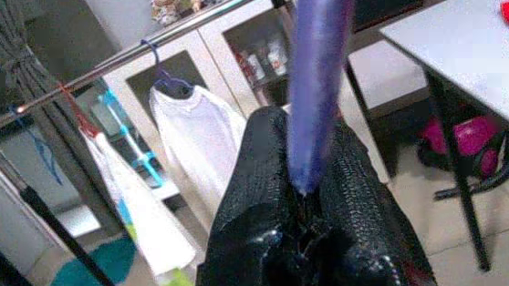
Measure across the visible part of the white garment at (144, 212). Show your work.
True span ≈ 29.0 cm
Endpoints: (99, 134), (177, 268)
Apparent span = √((177 − 99)² + (268 − 134)²) = 155 px
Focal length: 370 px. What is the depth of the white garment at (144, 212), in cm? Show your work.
Depth = focal length × true span / apparent span = 370 × 29.0 / 155 = 69.2 cm
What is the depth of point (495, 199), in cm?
106.7
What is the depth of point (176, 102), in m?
0.738
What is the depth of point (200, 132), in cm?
73.9
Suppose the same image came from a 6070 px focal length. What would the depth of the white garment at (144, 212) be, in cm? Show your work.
Depth = focal length × true span / apparent span = 6070 × 29.0 / 155 = 1135.7 cm
